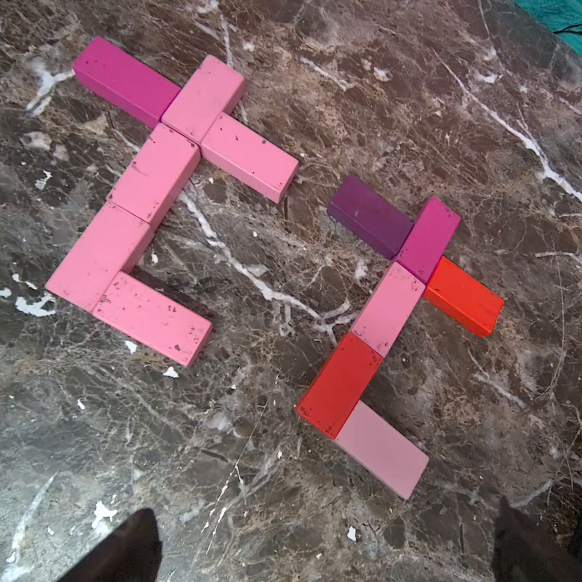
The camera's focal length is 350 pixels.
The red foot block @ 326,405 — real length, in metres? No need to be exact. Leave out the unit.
0.06
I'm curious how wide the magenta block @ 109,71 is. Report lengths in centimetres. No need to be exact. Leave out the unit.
3
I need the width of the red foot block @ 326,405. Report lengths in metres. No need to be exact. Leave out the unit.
0.03
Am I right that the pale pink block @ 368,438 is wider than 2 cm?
yes
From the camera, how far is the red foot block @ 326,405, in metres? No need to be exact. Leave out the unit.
0.23
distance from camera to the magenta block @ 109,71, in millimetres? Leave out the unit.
230
